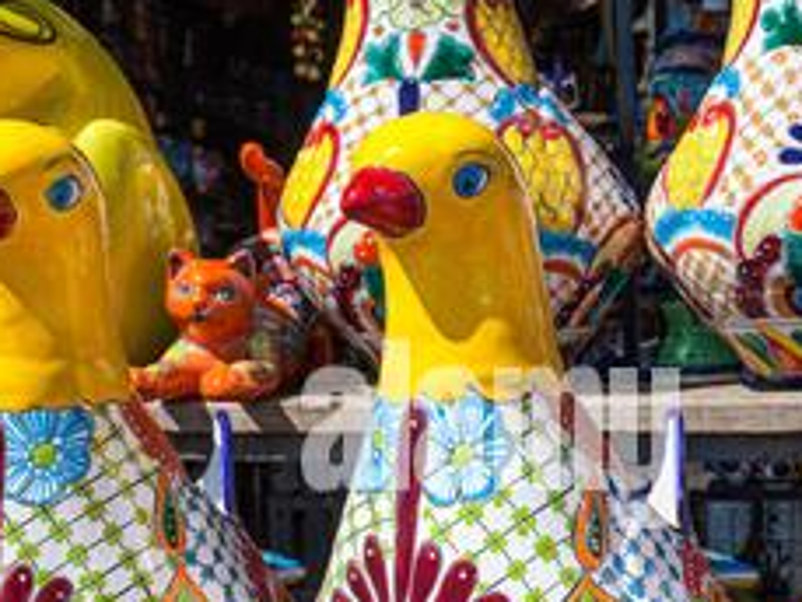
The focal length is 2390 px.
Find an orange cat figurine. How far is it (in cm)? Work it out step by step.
Pixel: (225, 330)
Edges: (190, 397), (264, 243)
Span in the image = √((264 - 190)² + (397 - 243)²) = 171 px
Physical span ≈ 10.1 cm
Depth = focal length · physical span / span in the image = 2390 · 10.1 / 171 = 141.2 cm
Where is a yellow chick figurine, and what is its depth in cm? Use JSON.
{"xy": [509, 582], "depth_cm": 117.0}
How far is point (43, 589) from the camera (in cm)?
121.5
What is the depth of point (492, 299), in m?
1.191
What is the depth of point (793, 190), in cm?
129.2
